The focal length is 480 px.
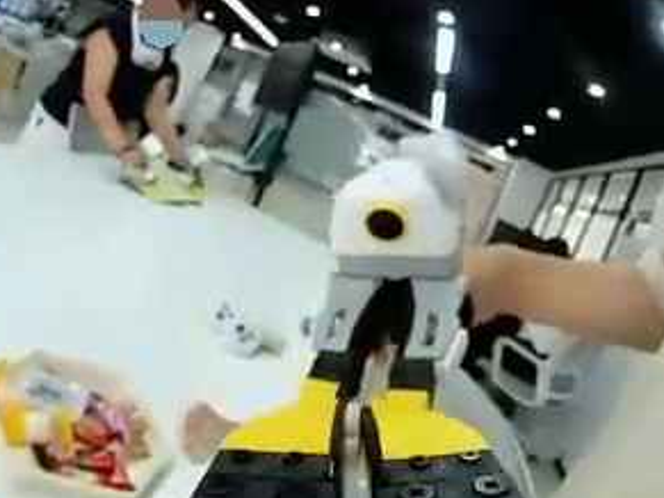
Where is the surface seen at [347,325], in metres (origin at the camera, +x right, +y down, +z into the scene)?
(0.009, 0.045, 0.282)

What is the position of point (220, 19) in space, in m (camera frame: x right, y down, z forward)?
(-1.386, -2.737, 5.296)

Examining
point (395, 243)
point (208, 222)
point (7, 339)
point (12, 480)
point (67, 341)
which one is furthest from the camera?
point (208, 222)

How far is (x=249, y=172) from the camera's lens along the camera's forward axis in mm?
2280

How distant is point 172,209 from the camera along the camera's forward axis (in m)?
1.467

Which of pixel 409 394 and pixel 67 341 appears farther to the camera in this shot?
pixel 67 341

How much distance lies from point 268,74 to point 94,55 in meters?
1.085

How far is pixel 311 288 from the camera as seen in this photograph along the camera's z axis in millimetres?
1383

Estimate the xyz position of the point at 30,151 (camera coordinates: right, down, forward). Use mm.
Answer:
(-927, -262, 1260)

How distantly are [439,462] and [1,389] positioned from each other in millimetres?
482

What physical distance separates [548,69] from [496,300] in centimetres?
441.9

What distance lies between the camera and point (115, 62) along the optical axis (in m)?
1.466

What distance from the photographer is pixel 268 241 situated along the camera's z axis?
166.7 centimetres

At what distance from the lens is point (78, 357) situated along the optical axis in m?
0.573

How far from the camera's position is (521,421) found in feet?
8.828

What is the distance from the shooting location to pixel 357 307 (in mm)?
291

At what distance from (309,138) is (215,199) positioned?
403.9 centimetres

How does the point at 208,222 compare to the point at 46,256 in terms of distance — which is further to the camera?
the point at 208,222

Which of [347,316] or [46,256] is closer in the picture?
[347,316]

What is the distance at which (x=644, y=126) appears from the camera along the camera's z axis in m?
3.910

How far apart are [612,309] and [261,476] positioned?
40.2 cm

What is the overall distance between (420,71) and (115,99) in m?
4.397

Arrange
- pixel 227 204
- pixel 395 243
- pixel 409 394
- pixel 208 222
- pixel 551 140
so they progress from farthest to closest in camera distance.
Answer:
pixel 551 140
pixel 227 204
pixel 208 222
pixel 395 243
pixel 409 394
